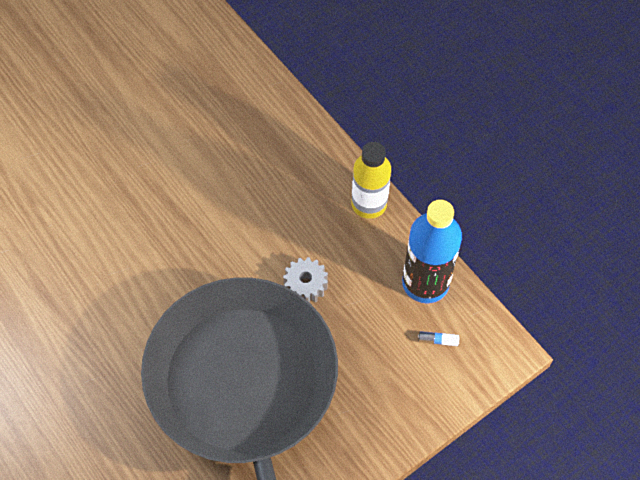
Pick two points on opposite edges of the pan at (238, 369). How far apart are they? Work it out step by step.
Physical size ≈ 23.8 cm
Edges: (154, 327), (324, 412)
Size in the image = sqrt((324 - 154)^2 + (412 - 327)^2) = 190 px
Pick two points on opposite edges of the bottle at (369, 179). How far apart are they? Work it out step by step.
Physical size ≈ 4.6 cm
Edges: (353, 179), (389, 181)
Size in the image = sqrt((389 - 353)^2 + (181 - 179)^2) = 36 px
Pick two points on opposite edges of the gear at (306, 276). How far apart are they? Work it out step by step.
Physical size ≈ 5.4 cm
Edges: (291, 267), (326, 289)
Size in the image = sqrt((326 - 291)^2 + (289 - 267)^2) = 41 px
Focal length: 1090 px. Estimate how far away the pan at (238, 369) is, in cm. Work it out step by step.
Depth = focal length * physical size / size in the image = 1090 * 23.8 / 190 = 136.5 cm
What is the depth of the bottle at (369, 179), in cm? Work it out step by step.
Depth = focal length * physical size / size in the image = 1090 * 4.6 / 36 = 139.3 cm
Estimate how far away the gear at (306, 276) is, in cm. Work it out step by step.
Depth = focal length * physical size / size in the image = 1090 * 5.4 / 41 = 143.6 cm
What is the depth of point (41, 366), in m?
1.38
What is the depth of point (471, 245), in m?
2.50
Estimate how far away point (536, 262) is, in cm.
247.9
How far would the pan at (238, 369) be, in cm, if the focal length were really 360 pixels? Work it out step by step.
Depth = focal length * physical size / size in the image = 360 * 23.8 / 190 = 45.1 cm
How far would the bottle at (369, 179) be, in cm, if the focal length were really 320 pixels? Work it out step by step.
Depth = focal length * physical size / size in the image = 320 * 4.6 / 36 = 40.9 cm
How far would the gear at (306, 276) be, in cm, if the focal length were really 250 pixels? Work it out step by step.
Depth = focal length * physical size / size in the image = 250 * 5.4 / 41 = 32.9 cm
